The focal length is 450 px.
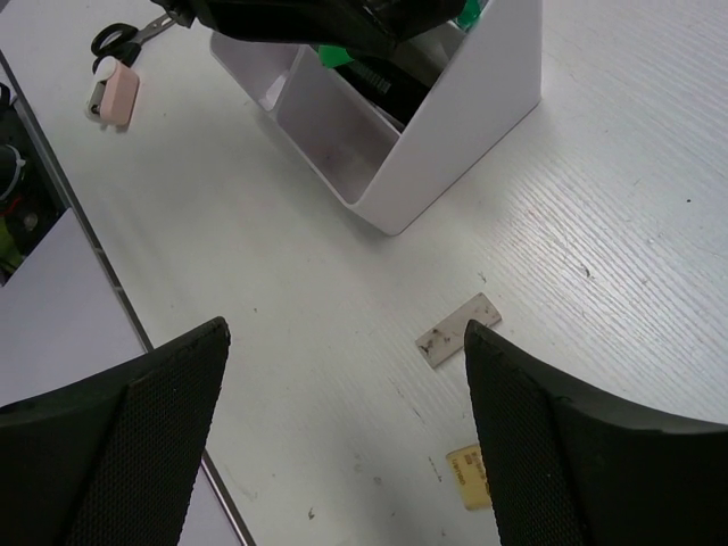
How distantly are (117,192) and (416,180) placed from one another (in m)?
0.331

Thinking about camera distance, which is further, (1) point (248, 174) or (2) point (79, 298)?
(2) point (79, 298)

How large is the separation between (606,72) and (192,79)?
0.361 meters

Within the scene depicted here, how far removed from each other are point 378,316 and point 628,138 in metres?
0.195

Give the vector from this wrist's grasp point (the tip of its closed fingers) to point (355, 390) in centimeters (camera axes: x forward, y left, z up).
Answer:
(16.2, 0.0, -6.1)

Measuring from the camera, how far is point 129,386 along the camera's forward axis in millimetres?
89

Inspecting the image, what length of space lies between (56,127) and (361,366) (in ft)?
1.524

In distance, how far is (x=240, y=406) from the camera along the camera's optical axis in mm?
345

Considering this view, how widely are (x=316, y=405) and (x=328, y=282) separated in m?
0.090

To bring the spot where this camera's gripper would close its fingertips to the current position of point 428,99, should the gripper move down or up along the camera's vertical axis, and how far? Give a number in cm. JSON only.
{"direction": "up", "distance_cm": 10.4}

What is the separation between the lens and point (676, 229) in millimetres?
254

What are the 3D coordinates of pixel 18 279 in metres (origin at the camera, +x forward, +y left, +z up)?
(0.476, 0.374, 0.001)

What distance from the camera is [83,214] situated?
1.530 feet

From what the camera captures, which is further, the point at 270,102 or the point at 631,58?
the point at 270,102

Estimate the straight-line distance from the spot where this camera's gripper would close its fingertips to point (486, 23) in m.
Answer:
0.153

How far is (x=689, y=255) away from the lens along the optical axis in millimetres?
249

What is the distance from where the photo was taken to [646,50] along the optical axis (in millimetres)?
277

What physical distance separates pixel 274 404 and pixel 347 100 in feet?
0.751

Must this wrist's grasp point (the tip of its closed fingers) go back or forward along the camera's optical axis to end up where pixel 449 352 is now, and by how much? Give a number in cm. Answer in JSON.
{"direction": "forward", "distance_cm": 13.1}

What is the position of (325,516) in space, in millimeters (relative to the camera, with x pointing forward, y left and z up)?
(304, 26, -163)

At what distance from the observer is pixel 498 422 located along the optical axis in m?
0.113

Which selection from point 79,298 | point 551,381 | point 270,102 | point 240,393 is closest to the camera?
point 551,381

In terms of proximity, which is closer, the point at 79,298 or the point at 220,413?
the point at 220,413

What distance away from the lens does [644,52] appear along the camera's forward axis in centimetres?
27.8

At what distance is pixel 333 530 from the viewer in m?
0.300

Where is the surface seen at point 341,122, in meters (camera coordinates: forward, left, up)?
(0.331, 0.017, 0.117)

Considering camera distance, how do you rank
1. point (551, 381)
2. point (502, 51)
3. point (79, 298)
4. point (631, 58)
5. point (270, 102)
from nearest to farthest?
1. point (551, 381)
2. point (502, 51)
3. point (631, 58)
4. point (270, 102)
5. point (79, 298)
